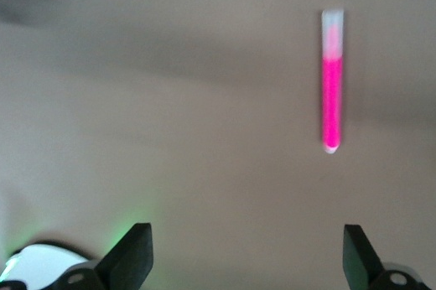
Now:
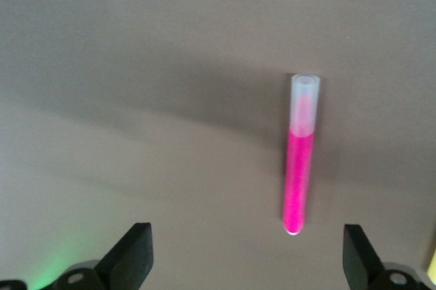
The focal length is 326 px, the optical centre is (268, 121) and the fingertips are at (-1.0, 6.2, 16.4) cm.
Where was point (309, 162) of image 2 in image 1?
[340, 83]
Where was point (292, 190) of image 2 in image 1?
[328, 110]
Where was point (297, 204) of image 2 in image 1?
[333, 123]
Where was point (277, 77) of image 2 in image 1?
[311, 14]
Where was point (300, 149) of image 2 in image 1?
[332, 72]
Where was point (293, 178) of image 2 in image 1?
[329, 98]
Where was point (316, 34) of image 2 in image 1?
out of view
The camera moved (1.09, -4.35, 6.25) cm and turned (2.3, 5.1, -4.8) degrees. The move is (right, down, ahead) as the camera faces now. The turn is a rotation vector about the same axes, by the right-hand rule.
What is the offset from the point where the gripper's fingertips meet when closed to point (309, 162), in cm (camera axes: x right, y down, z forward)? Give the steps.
Same point in image 1: (340, 83)
Lens distortion: small
Corrected for the turn = (340, 83) rotated by (-2.3, -5.1, 4.8) degrees = (312, 102)
Parallax in y = 102 - 162 = -60 px
Pixels from centre = 102 - 121 = -19 px
Depth = (focal length · move down - pixels from centre · move ahead) / parallax = (326 · (-4.35) - (-19) · 6.25) / (-60) = (-1418.1 - (-118.75)) / (-60) = -1299.35 / (-60) = 21.7 cm
Right of the camera = (x - centre x) · depth / focal length = (309 - 268) · 21.7 / 326 = 2.7 cm
Down from the camera = (y - centre y) · depth / focal length = (162 - 121) · 21.7 / 326 = 2.7 cm
Offset = (right, down, depth) - fingertips = (2.7, 2.7, 21.7) - (-1.0, 6.2, 16.4) = (3.7, -3.5, 5.3) cm
If I closed now, would that point be between the fingertips? no
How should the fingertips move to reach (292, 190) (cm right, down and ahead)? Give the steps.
Same point in image 1: (328, 110)
Lens distortion: small
Corrected for the turn = (328, 110) rotated by (-2.3, -5.1, 4.8) degrees = (299, 127)
Parallax in y = 127 - 190 = -63 px
Pixels from centre = 127 - 121 = 6 px
Depth = (focal length · move down - pixels from centre · move ahead) / parallax = (326 · (-4.35) - 6 · 6.25) / (-63) = (-1418.1 - 37.5) / (-63) = -1455.6 / (-63) = 23.1 cm
Right of the camera = (x - centre x) · depth / focal length = (292 - 268) · 23.1 / 326 = 1.7 cm
Down from the camera = (y - centre y) · depth / focal length = (190 - 121) · 23.1 / 326 = 4.9 cm
Offset = (right, down, depth) - fingertips = (1.7, 4.9, 23.1) - (-1.0, 6.2, 16.4) = (2.7, -1.3, 6.7) cm
If I closed now, would that point be between the fingertips? no
